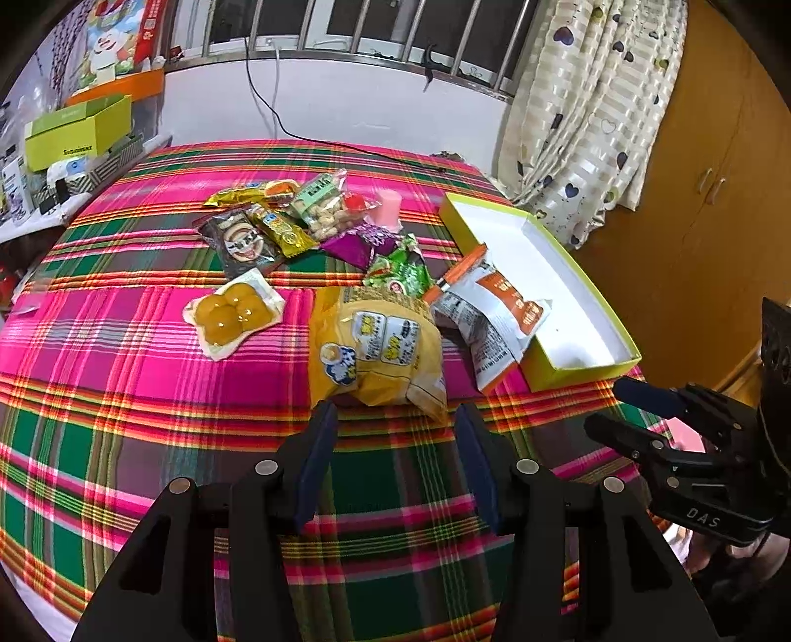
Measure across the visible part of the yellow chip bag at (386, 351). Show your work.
Actual span: about 7.6 cm
Edges: (310, 343), (441, 358)
Span in the image = sqrt((441 - 310)^2 + (358 - 343)^2) = 132 px
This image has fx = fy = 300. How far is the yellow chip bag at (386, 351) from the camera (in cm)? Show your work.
Distance from the camera = focal length * actual span / span in the image = 300 * 7.6 / 132 = 17.3 cm
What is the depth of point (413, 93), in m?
0.641
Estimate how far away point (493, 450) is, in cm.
8.5
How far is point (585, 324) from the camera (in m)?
0.305
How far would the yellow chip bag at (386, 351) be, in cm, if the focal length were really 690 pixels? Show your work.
Distance from the camera = focal length * actual span / span in the image = 690 * 7.6 / 132 = 39.7 cm
